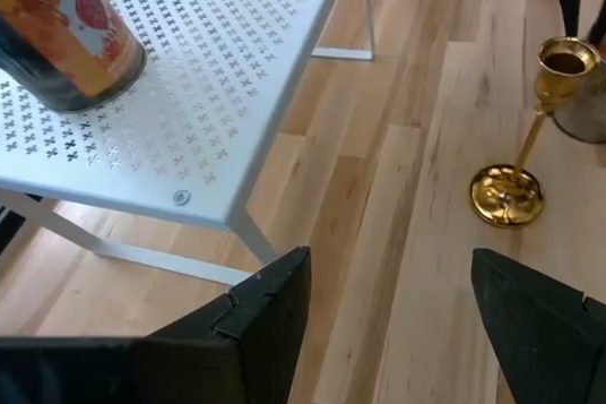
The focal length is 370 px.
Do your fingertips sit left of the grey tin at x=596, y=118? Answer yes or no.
yes
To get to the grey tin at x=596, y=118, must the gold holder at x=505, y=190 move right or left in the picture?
right
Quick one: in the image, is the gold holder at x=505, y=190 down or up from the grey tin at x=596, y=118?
down
